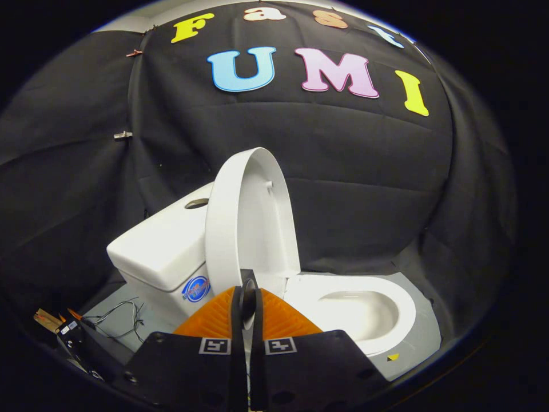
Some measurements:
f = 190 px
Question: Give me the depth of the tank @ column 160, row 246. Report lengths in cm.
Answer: 20.6 centimetres.

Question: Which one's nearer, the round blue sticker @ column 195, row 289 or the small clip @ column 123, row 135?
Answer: The round blue sticker.

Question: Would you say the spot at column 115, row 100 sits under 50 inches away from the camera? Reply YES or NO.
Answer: YES.

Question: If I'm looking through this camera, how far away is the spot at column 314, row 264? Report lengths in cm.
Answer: 102.7 centimetres.

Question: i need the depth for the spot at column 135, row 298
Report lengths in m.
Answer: 0.714 metres.

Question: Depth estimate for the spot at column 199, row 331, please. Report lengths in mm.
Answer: 72 millimetres.

